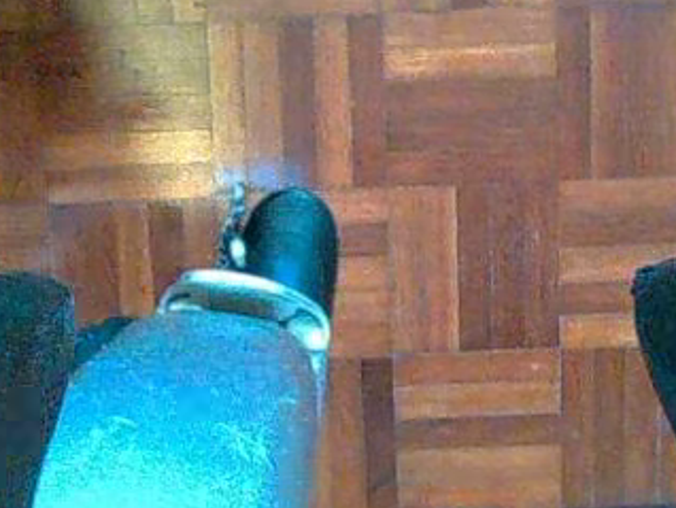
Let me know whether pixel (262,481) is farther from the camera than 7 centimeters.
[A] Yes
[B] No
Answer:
[A]
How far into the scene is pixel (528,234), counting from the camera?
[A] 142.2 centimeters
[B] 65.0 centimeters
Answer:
[B]
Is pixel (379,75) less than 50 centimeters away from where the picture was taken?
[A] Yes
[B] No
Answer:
[B]
